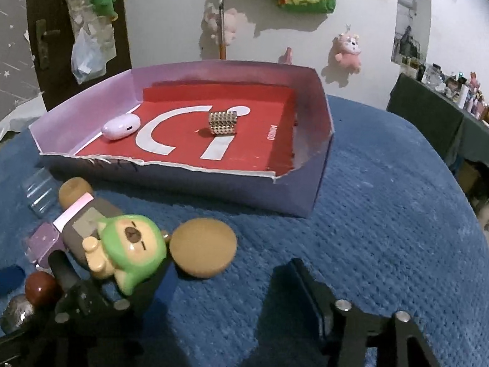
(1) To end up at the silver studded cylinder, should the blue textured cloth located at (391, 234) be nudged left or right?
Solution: Left
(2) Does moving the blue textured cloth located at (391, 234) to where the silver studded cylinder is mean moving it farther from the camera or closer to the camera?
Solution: Farther
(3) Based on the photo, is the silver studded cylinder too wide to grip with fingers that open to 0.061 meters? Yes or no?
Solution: No
